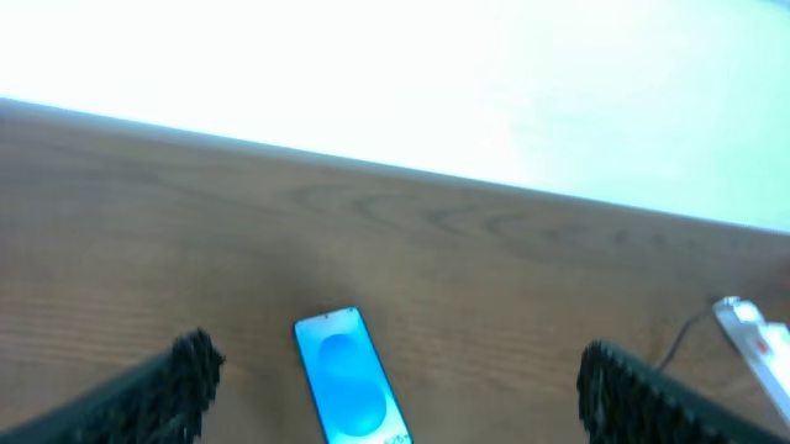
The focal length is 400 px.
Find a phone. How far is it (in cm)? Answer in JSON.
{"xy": [361, 417], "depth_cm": 36.8}
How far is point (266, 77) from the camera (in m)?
0.524
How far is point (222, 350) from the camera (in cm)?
38.5
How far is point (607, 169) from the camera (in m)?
0.676
